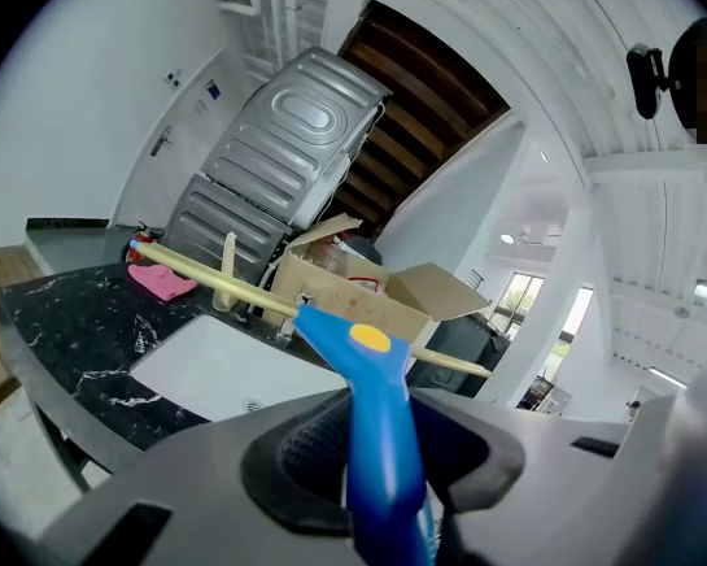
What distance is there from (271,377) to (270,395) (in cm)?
5.3

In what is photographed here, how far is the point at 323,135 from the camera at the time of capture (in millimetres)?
741

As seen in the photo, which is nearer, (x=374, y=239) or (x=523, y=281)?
(x=374, y=239)

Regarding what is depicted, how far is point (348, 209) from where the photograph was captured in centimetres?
245.5

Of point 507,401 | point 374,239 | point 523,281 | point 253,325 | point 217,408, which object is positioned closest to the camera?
point 217,408

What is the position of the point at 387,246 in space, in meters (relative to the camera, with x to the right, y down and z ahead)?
(0.366, -0.410, 2.105)

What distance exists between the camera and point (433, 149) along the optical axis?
144.9 centimetres

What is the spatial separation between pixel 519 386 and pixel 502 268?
5.414 meters

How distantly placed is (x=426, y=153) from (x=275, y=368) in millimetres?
1949

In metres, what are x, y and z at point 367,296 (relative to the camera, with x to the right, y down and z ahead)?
(0.044, 0.042, 0.605)

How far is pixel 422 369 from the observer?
1.096 metres

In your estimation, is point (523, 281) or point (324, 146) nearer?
point (324, 146)

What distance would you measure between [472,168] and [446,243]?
79.1 centimetres

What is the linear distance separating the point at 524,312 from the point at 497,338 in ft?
14.451

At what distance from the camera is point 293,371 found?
18.86 inches

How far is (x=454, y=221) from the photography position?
45.95 inches

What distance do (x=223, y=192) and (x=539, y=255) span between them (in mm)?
6320

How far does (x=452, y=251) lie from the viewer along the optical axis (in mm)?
1034

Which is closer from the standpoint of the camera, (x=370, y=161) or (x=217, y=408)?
(x=217, y=408)

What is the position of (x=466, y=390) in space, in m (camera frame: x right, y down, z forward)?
(0.880, 0.848, 1.259)

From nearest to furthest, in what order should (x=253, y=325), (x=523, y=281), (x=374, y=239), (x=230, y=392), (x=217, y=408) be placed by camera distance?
(x=217, y=408) < (x=230, y=392) < (x=253, y=325) < (x=374, y=239) < (x=523, y=281)

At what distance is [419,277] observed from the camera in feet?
3.292

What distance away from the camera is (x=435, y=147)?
4.736 feet
